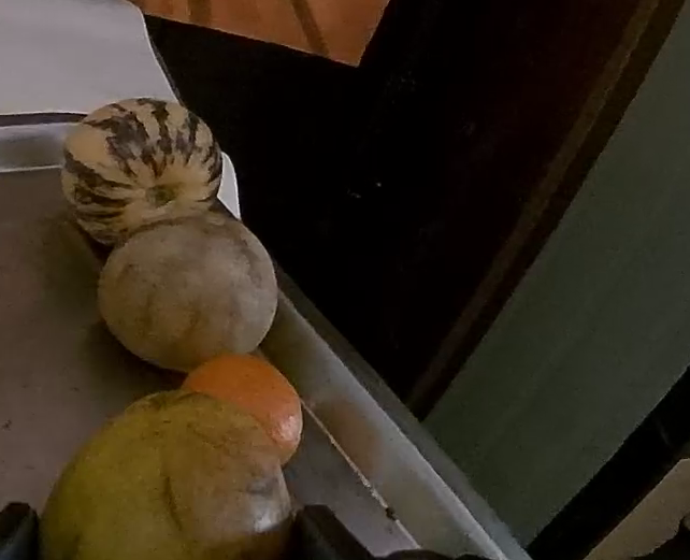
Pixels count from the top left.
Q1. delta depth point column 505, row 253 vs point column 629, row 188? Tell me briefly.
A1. About 13 centimetres.

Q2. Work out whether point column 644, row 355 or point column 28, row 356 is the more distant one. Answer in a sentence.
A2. Point column 644, row 355 is farther.

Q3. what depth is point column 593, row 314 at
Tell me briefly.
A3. About 77 centimetres.

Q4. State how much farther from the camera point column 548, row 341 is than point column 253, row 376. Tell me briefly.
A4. 61 centimetres farther.

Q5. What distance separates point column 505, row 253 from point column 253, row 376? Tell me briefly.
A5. 70 centimetres or so.

